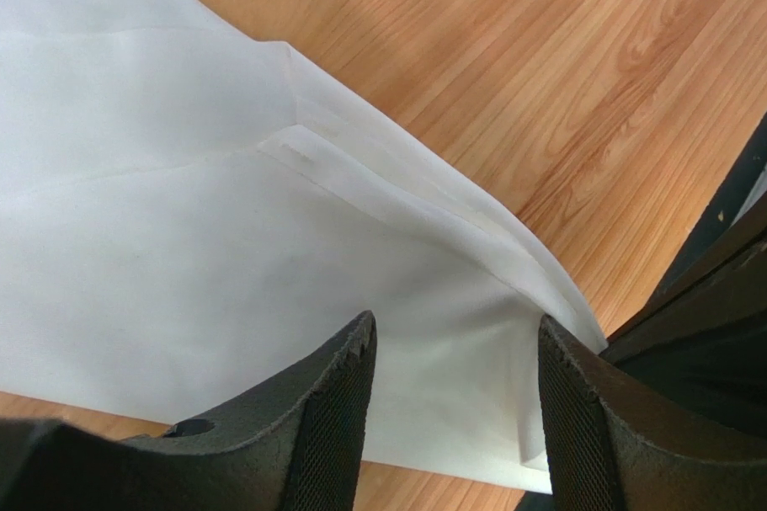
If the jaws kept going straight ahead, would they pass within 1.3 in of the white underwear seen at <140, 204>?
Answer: No.
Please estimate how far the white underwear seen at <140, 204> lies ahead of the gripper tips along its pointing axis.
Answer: 8 mm.
